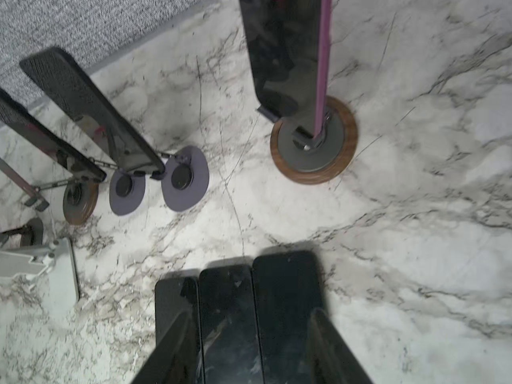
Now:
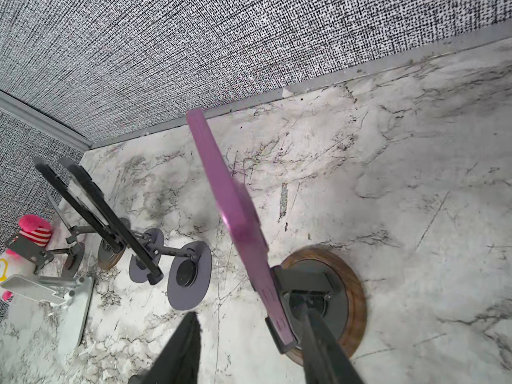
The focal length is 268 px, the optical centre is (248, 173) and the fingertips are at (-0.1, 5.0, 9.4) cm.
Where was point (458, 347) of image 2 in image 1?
[425, 110]
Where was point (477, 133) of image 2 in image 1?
out of view
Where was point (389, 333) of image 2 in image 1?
[376, 128]
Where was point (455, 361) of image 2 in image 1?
[425, 120]
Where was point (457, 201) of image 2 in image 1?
[402, 17]
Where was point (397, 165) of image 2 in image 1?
[351, 9]
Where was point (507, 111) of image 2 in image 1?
out of view
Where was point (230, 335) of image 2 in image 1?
[245, 200]
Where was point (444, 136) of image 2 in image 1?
out of view
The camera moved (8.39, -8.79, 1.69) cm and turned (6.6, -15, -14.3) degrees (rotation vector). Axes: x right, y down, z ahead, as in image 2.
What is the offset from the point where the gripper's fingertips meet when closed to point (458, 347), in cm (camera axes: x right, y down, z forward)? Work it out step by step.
In image 1: (425, 110)
Lens distortion: small, but non-square pixels can throw off triangulation
Depth by eye ≈ 17.8 cm
Right of the camera ≈ 14.0 cm
Down from the camera ≈ 10.8 cm
Offset = (right, down, depth) − fingertips = (14.0, 10.8, 17.8) − (-0.1, 5.0, 9.4) = (14.1, 5.8, 8.4) cm
Between the fingers? no
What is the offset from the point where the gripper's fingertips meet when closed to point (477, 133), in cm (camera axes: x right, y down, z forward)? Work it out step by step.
In image 1: out of view, so can't triangulate
Depth by eye ≈ 22.2 cm
Right of the camera ≈ 19.1 cm
Down from the camera ≈ -3.2 cm
Offset = (right, down, depth) − fingertips = (19.1, -3.2, 22.2) − (-0.1, 5.0, 9.4) = (19.2, -8.2, 12.8) cm
Between the fingers? no
